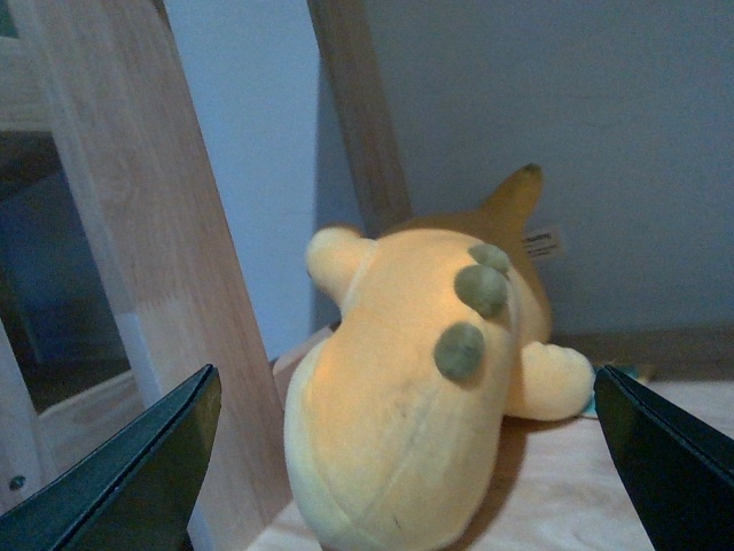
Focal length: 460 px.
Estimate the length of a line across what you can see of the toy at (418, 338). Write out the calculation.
Real size ≈ 16.8 cm
Endpoints: (391, 230), (466, 525)
Size in pixels = √((466 − 391)² + (525 − 230)²) = 304 px
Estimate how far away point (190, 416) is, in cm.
8.4
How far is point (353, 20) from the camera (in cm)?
43.1
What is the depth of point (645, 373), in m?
0.328
